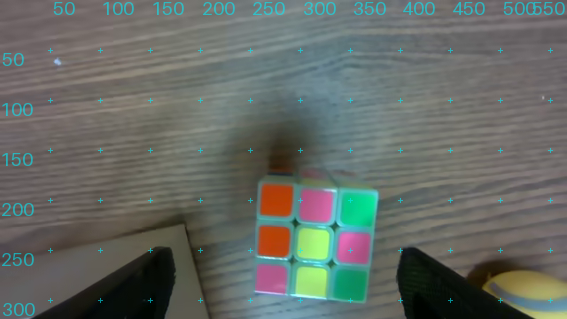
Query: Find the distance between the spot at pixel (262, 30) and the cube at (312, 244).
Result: 13.2 centimetres
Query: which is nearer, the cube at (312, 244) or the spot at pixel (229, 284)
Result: The cube at (312, 244)
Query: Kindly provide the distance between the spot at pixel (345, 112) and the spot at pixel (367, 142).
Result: 2.3 centimetres
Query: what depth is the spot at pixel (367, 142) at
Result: 18.6 centimetres
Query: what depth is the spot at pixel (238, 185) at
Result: 19.2 centimetres
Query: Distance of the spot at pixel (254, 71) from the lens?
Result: 18.4 centimetres
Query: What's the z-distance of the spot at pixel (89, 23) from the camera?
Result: 18.5 centimetres
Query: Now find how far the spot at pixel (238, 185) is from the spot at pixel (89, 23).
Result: 14.3 centimetres
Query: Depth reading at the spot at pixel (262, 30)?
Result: 18.1 centimetres
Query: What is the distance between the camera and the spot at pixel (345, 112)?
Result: 18.5 centimetres
